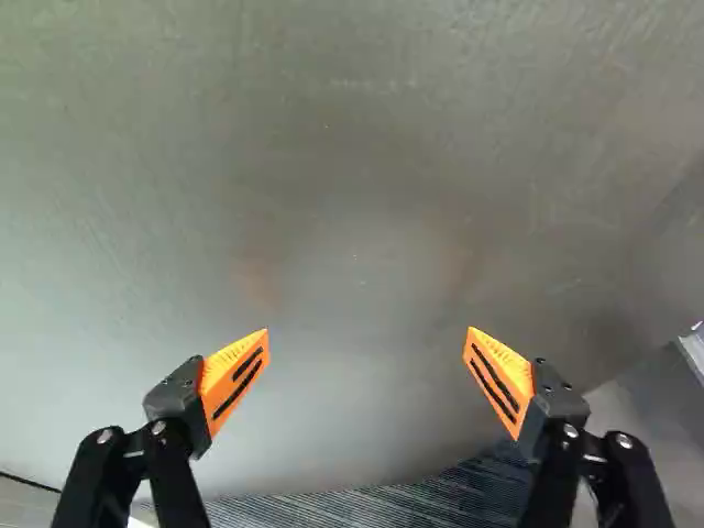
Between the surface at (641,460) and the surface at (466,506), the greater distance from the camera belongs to the surface at (466,506).
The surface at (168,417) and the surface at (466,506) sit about 1.035 m from each other.
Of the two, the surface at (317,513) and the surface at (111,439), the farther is the surface at (317,513).
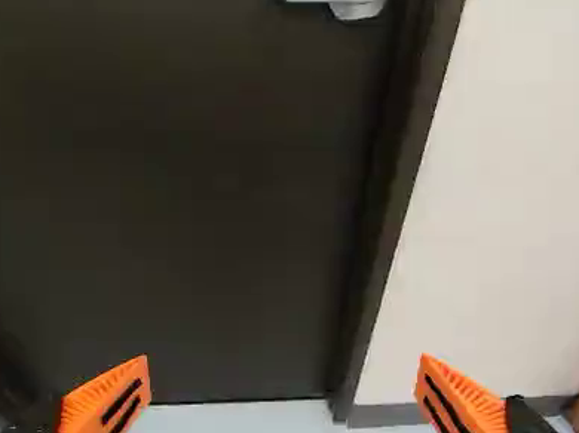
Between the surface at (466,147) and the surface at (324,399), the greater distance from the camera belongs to the surface at (324,399).
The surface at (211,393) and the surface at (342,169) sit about 0.749 m from each other.
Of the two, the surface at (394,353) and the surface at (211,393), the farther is the surface at (211,393).
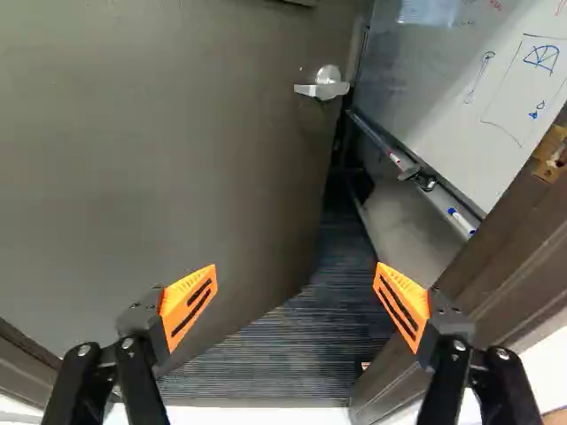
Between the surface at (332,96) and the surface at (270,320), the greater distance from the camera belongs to the surface at (270,320).
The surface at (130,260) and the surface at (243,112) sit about 0.441 m from each other.
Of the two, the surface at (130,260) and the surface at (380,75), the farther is the surface at (380,75).
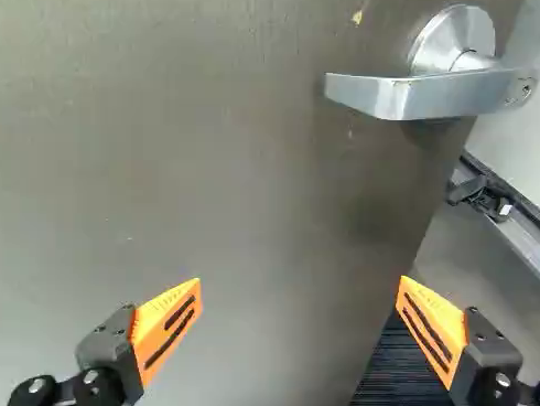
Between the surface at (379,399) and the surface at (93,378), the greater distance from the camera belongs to the surface at (379,399).
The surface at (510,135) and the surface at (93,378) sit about 0.864 m from each other.
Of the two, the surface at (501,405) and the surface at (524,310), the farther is the surface at (524,310).
